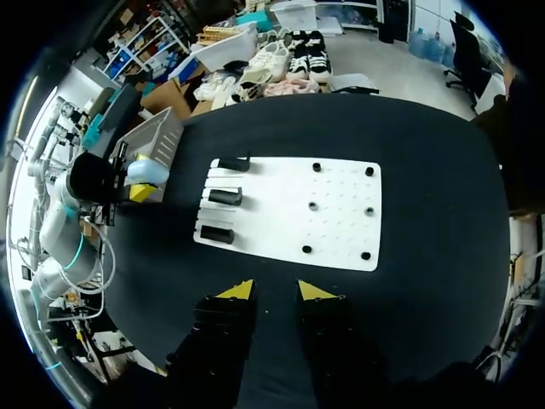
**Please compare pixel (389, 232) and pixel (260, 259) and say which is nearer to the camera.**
Pixel (389, 232).

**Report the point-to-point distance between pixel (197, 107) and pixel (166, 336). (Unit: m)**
About 1.030 meters.

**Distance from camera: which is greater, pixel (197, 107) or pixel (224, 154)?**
Pixel (197, 107).

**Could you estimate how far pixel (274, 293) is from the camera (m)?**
About 0.247 meters.

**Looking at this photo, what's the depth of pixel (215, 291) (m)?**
About 0.270 meters.

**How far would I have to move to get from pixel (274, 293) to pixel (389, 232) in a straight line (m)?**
About 0.190 meters.

